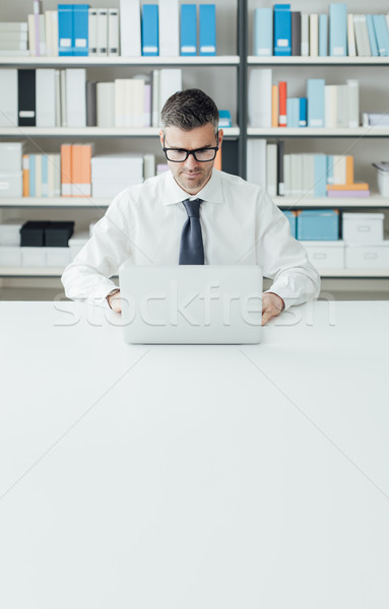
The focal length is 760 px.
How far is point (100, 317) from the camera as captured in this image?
1708mm

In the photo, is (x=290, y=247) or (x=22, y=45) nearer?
(x=290, y=247)

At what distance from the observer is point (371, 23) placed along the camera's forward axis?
11.7 ft

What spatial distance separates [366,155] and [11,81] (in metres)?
1.84

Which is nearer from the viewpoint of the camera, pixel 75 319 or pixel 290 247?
pixel 75 319

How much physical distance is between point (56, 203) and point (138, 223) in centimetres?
177

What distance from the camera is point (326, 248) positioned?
373 centimetres

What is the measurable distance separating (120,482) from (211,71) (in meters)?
3.28

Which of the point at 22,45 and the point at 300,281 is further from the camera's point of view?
the point at 22,45

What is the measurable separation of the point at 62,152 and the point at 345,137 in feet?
4.55

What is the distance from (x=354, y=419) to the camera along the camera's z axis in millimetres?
1136

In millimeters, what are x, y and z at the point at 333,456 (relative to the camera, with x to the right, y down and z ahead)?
(185, 202, 1008)

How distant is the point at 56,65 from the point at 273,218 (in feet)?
6.72

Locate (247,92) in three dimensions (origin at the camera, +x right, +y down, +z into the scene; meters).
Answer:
(0.25, -1.01, 3.60)

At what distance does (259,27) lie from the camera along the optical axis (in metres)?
3.53

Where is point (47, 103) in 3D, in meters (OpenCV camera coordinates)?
(-0.70, -0.96, 3.61)

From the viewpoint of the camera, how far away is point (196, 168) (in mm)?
1889

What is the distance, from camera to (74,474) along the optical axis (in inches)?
37.9

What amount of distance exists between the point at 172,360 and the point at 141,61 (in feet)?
8.09

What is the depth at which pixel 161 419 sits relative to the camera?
114 cm

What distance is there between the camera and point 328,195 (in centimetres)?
370

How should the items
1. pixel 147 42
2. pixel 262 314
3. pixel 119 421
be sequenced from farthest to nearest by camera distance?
pixel 147 42 > pixel 262 314 > pixel 119 421

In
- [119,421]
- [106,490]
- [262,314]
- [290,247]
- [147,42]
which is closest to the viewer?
[106,490]
